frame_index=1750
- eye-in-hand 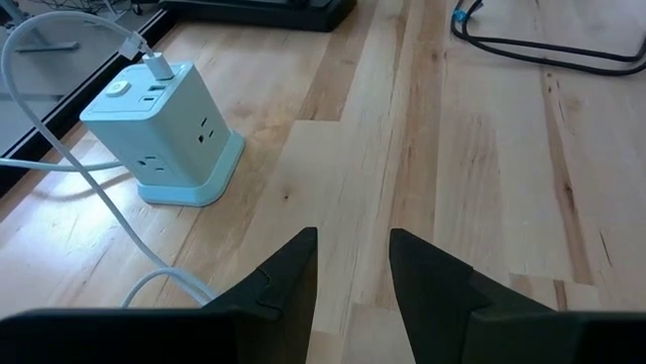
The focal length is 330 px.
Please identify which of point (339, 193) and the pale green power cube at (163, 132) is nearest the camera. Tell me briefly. The pale green power cube at (163, 132), I think.
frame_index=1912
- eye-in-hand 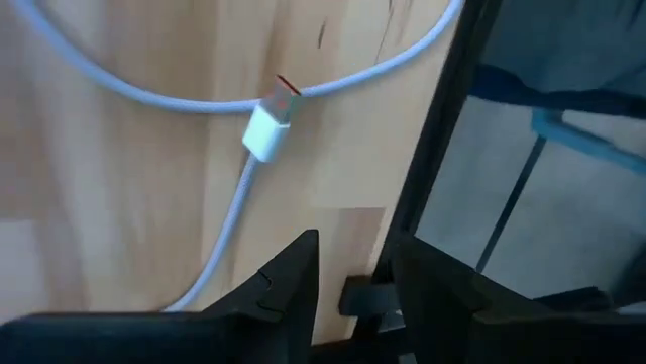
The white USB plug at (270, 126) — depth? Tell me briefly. Close to 127 mm.
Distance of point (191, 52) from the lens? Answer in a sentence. It's 108 mm away.
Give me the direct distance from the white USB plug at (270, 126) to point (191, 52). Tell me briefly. Roughly 37 mm.
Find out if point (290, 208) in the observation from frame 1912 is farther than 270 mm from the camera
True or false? False.
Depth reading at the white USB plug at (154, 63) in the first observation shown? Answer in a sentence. It's 223 mm away.
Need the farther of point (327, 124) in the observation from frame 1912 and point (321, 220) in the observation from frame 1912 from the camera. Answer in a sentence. Point (321, 220) in the observation from frame 1912 is further.
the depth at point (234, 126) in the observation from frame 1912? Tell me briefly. Looks like 126 mm.
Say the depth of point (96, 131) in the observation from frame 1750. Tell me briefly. Roughly 226 mm from the viewpoint.
